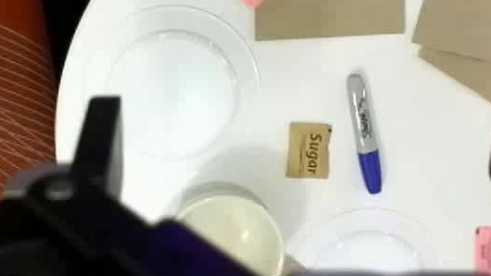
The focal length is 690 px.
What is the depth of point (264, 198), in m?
0.762
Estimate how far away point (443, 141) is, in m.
0.771
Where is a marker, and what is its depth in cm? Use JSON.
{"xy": [356, 87], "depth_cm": 73.5}
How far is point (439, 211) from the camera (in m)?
0.785
